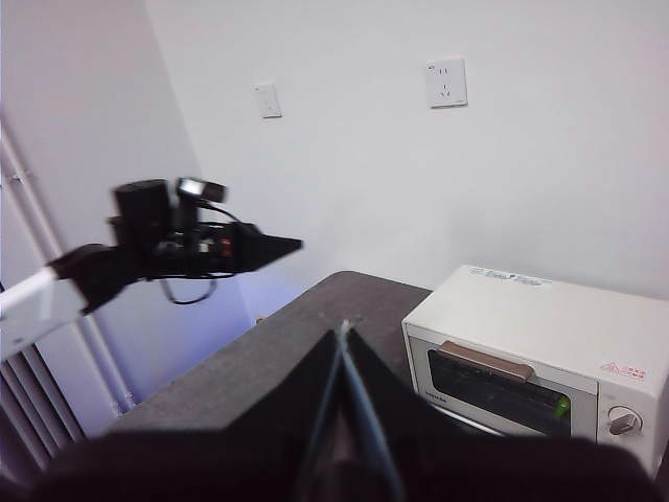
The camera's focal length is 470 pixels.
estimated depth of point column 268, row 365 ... 102.5 centimetres.
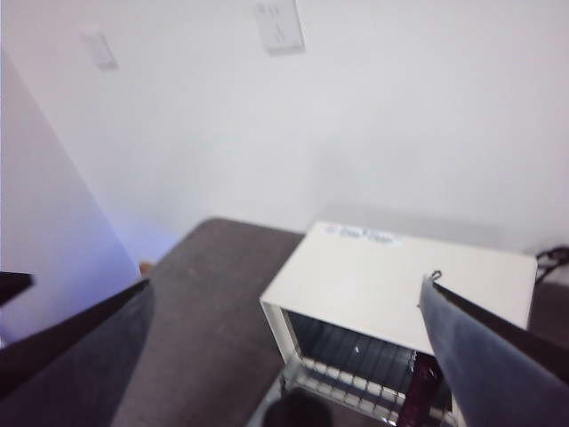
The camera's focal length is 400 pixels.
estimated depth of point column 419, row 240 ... 63.9 centimetres.
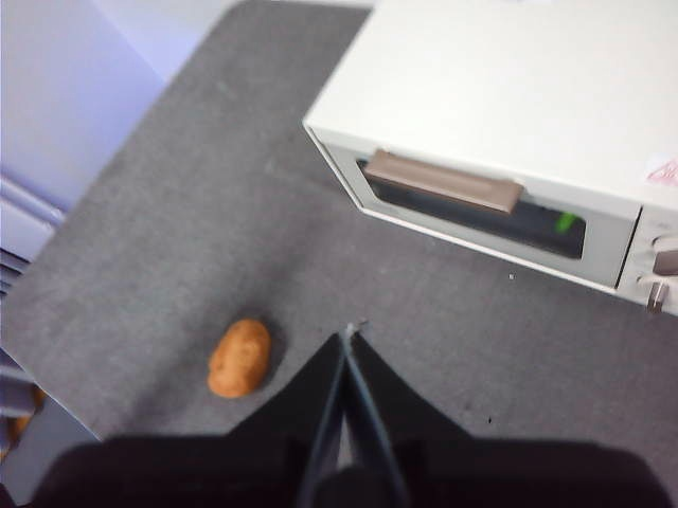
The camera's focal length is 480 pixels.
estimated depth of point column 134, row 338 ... 65.9 centimetres.
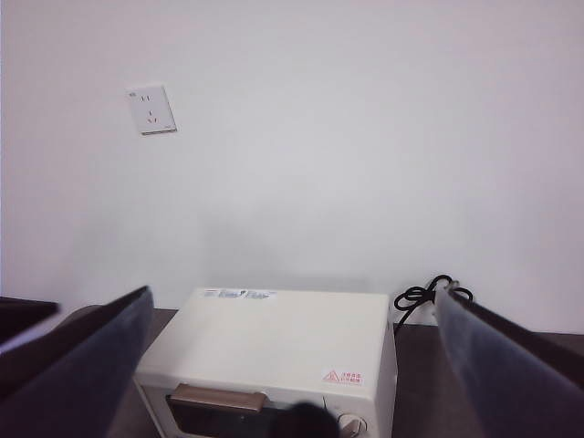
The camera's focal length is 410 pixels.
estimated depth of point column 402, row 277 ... 83.0 centimetres.
